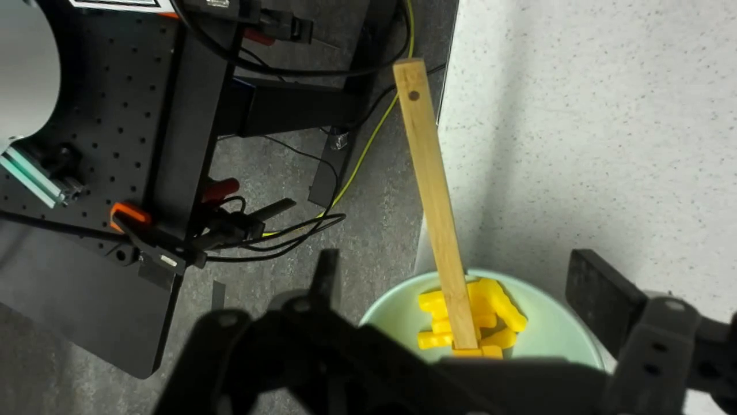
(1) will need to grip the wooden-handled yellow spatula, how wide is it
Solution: Probably around 16 mm.
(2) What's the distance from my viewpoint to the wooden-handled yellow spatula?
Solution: Roughly 239 mm.
